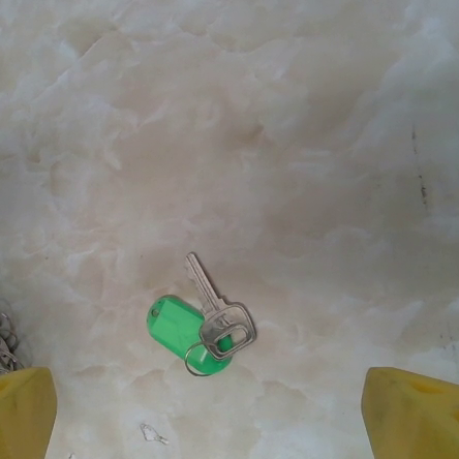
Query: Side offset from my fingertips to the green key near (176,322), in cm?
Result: Left by 1.5 cm.
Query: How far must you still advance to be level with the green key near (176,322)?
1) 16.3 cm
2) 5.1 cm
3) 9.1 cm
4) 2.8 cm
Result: 3)
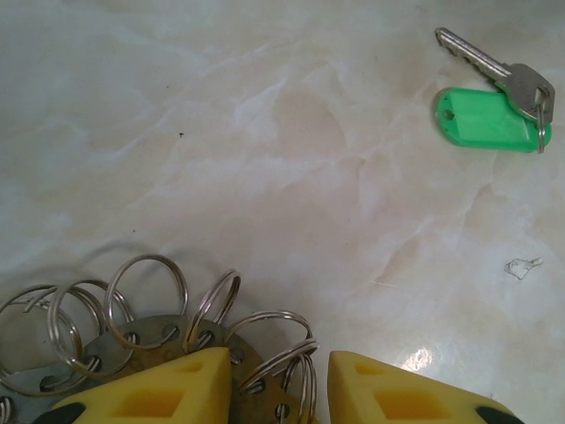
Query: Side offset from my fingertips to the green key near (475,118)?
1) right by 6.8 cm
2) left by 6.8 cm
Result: 1)
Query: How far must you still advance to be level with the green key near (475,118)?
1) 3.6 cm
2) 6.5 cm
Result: 2)
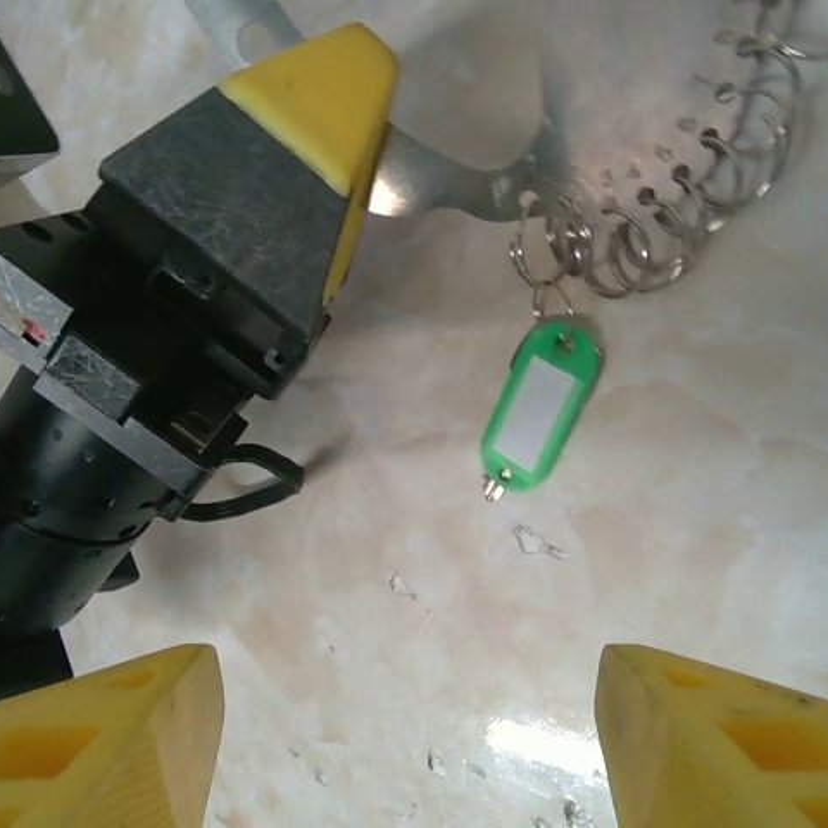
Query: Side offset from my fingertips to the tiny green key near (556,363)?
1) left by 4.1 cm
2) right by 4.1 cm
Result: 2)
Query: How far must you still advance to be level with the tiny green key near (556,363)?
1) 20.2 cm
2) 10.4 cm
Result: 2)
